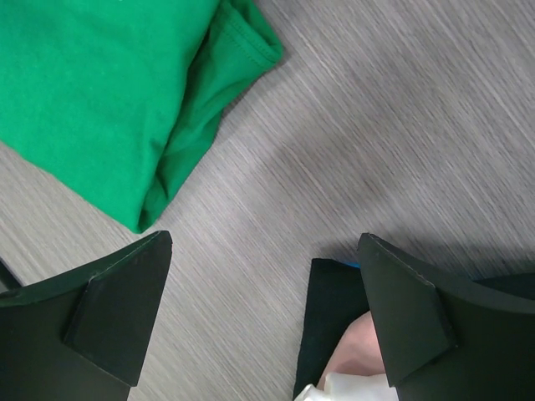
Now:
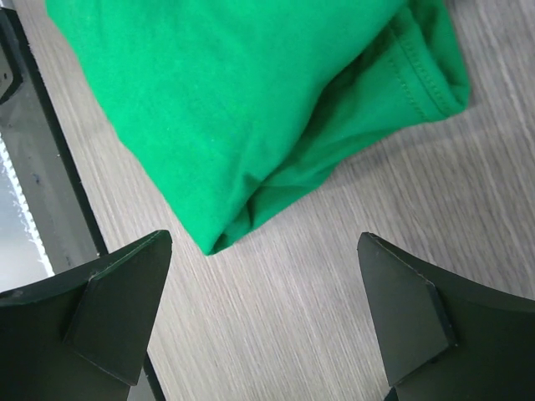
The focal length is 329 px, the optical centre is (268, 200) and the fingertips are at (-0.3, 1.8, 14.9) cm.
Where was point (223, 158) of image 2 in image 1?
[129, 138]
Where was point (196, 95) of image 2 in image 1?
[92, 95]
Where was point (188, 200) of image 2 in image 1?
[106, 186]
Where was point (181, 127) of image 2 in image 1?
[85, 124]
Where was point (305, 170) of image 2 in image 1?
[195, 127]
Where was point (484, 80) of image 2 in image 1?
[289, 39]
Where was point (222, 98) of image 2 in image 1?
[116, 91]
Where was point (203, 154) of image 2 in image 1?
[110, 140]
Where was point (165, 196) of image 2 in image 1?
[83, 194]
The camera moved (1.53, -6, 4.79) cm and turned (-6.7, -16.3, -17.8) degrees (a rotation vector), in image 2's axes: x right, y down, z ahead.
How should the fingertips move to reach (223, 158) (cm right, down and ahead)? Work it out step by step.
Match in image 1: (129, 138)
Lens distortion: small
With the camera's turn undone = (129, 138) rotated by (6.7, 16.3, 17.8) degrees = (256, 78)
Shift in y = 78 - 158 = -80 px
Pixels from centre = 78 - 200 = -122 px
Depth = (focal length × move down - pixels from centre × move ahead) / shift = (329 × (-6) - (-122) × 4.79) / (-80) = (-1974 - (-584.38)) / (-80) = -1389.62 / (-80) = 17.4 cm
Right of the camera = (x - centre x) × depth / focal length = (223 - 268) × 17.4 / 329 = -2.4 cm
Down from the camera = (y - centre y) × depth / focal length = (158 - 200) × 17.4 / 329 = -2.2 cm
From the fingertips = (right, down, depth) - fingertips = (-2.4, -2.2, 17.4) - (-0.3, 1.8, 14.9) = (-2.1, -4.0, 2.5) cm
Is that point where the fingertips would close? no
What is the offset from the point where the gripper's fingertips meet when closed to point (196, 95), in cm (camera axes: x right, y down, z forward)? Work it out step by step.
Match in image 1: (92, 95)
Lens distortion: small
With the camera's turn undone = (92, 95) rotated by (6.7, 16.3, 17.8) degrees = (235, 29)
Shift in y = 29 - 95 = -66 px
Pixels from centre = 29 - 200 = -171 px
Depth = (focal length × move down - pixels from centre × move ahead) / shift = (329 × (-6) - (-171) × 4.79) / (-66) = (-1974 - (-819.09)) / (-66) = -1154.91 / (-66) = 17.5 cm
Right of the camera = (x - centre x) × depth / focal length = (196 - 268) × 17.5 / 329 = -3.8 cm
Down from the camera = (y - centre y) × depth / focal length = (95 - 200) × 17.5 / 329 = -5.6 cm
From the fingertips = (right, down, depth) - fingertips = (-3.8, -5.6, 17.5) - (-0.3, 1.8, 14.9) = (-3.5, -7.4, 2.6) cm
Is that point where the fingertips would close? no
